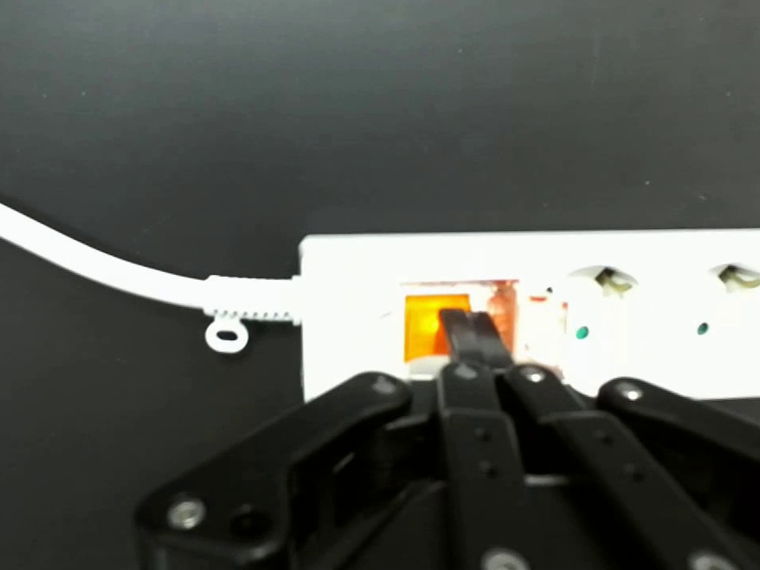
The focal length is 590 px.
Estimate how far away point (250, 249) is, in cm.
20.0
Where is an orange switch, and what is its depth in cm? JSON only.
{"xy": [423, 330], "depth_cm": 18.0}
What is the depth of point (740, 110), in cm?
20.9
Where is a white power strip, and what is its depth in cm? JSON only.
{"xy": [751, 330], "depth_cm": 19.5}
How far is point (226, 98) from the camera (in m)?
0.188
